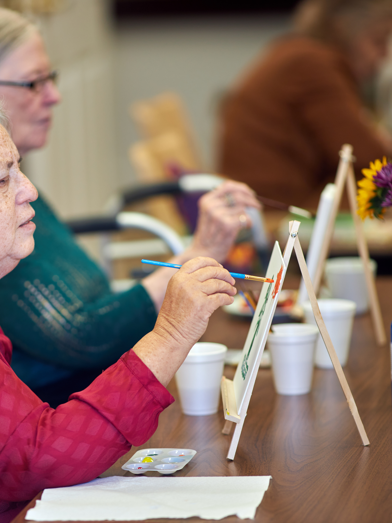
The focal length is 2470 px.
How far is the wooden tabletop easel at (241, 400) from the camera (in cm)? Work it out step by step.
Endpoints: (293, 220), (364, 445)
Actual size ≈ 31.3 cm
Apparent size = √((364 − 293)² + (445 − 220)²) = 236 px
Distance = focal length × actual size ÷ apparent size = 2470 × 31.3 ÷ 236 = 327.6 cm
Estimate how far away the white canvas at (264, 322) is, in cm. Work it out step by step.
Endpoints: (293, 220), (234, 422)
Actual size ≈ 28.1 cm
Apparent size = √((293 − 234)² + (422 − 220)²) = 210 px
Distance = focal length × actual size ÷ apparent size = 2470 × 28.1 ÷ 210 = 330.5 cm
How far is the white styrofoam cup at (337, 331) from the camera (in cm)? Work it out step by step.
Endpoints: (329, 298), (329, 368)
Actual size ≈ 10.3 cm
Apparent size = 368 − 298 = 70 px
Distance = focal length × actual size ÷ apparent size = 2470 × 10.3 ÷ 70 = 363.4 cm
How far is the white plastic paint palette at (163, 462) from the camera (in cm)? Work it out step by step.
Endpoints: (121, 467), (196, 452)
Actual size ≈ 10.0 cm
Apparent size = √((196 − 121)² + (467 − 452)²) = 76 px
Distance = focal length × actual size ÷ apparent size = 2470 × 10.0 ÷ 76 = 325.0 cm
